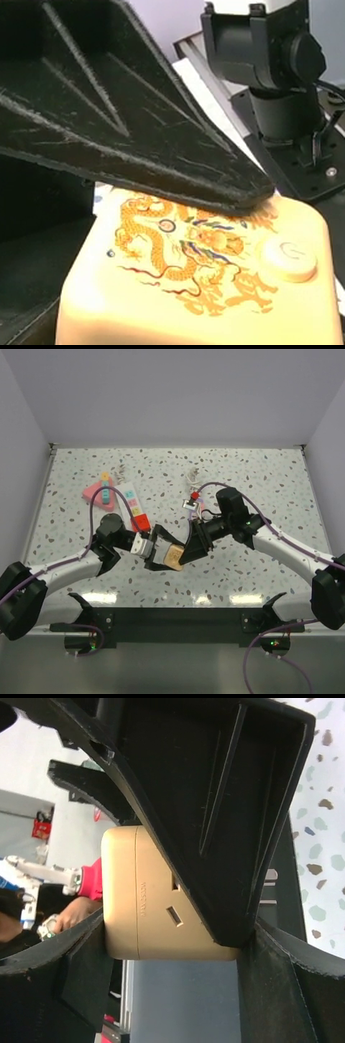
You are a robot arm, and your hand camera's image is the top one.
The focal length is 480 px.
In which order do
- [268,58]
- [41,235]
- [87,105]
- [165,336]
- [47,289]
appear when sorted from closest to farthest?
[165,336], [87,105], [47,289], [41,235], [268,58]

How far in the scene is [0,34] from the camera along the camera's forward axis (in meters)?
0.134

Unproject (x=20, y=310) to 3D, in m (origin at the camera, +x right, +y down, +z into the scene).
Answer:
(-0.045, 0.041, 0.144)

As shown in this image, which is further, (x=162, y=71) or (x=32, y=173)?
(x=32, y=173)

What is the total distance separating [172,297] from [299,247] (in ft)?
0.104

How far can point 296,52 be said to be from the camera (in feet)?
1.247

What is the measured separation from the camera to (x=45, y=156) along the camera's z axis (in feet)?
0.373

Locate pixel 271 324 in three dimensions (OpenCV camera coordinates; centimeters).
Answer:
(1.9, 2.9, 8.8)

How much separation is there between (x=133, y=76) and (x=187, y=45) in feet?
1.927

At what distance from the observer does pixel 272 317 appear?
9.0 centimetres

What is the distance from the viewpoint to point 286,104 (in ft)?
1.426

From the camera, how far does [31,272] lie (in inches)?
6.24

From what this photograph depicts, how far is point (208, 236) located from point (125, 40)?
71 mm

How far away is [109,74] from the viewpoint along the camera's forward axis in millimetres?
142

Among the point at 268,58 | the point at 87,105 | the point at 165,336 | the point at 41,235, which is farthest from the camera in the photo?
the point at 268,58

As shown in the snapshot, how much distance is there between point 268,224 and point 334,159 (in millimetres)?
349

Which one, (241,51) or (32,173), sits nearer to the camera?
(32,173)

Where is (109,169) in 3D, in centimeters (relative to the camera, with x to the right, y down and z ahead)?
(-1.4, -0.1, 11.3)

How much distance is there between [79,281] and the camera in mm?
91

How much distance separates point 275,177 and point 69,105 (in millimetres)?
356

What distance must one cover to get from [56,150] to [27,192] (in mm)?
57

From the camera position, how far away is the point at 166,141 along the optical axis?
4.73 inches
